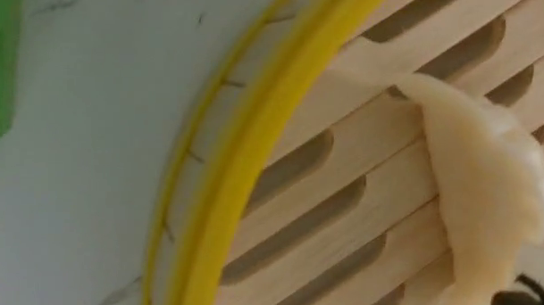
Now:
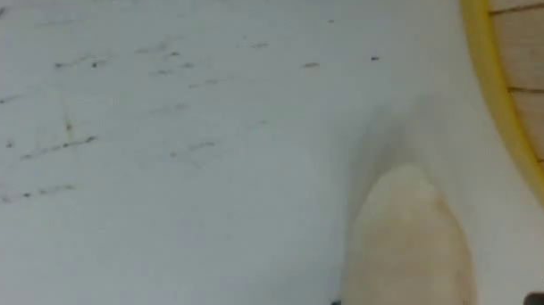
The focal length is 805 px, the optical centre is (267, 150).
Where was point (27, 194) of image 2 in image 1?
out of view
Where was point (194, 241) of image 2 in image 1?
out of view
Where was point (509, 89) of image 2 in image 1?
out of view
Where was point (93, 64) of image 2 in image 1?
out of view
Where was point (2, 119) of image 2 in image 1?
out of view
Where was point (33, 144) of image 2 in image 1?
out of view
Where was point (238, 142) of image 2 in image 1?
out of view
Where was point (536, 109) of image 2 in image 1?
out of view
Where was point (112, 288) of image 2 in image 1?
out of view
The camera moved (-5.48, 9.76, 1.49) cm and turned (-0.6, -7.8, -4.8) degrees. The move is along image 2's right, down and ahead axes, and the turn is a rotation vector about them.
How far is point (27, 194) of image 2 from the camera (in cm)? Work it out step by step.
Match in image 1: out of view, so can't triangulate
Depth by eye: about 20.1 cm
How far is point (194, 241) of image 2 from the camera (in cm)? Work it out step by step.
Match in image 1: out of view, so can't triangulate
Depth by eye: about 20.6 cm
